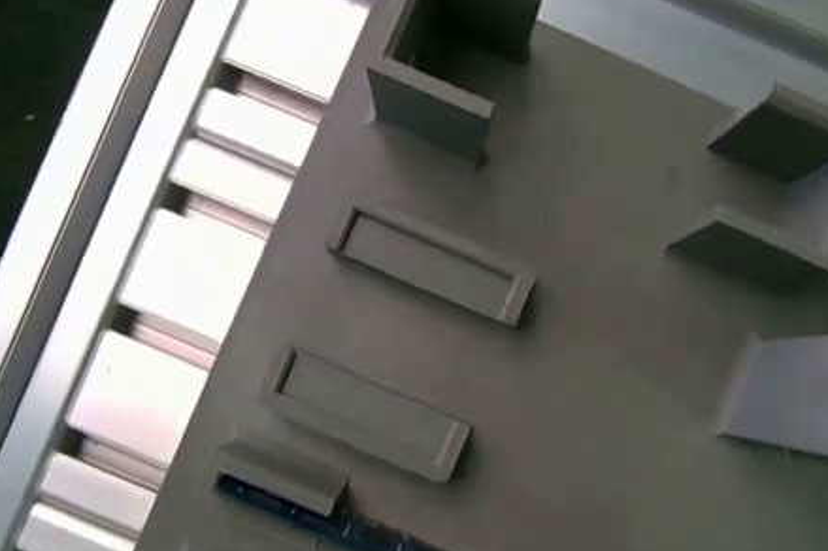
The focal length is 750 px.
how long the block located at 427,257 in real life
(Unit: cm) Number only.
5.5
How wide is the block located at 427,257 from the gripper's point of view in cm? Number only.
1.8
